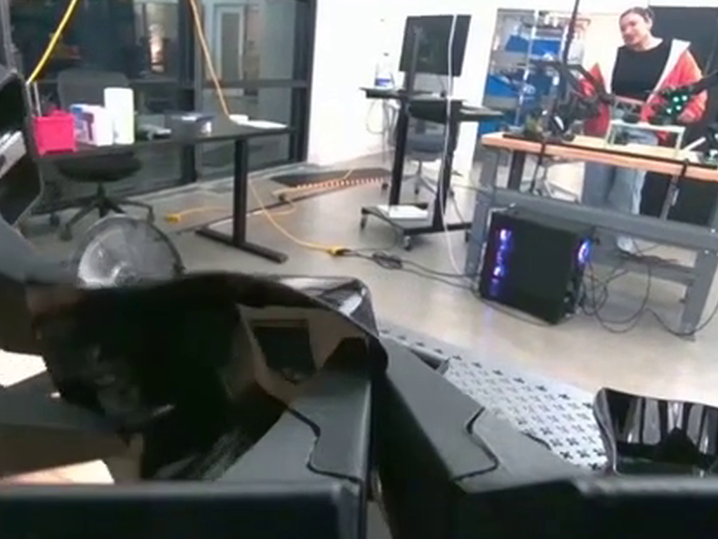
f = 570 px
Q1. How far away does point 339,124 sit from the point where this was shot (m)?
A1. 5.69 metres

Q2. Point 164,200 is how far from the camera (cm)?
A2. 429 centimetres

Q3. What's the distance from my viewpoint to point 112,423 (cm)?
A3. 13 centimetres

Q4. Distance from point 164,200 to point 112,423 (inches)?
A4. 175 inches

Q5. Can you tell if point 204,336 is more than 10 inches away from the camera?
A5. no

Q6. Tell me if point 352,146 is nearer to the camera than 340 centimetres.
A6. no

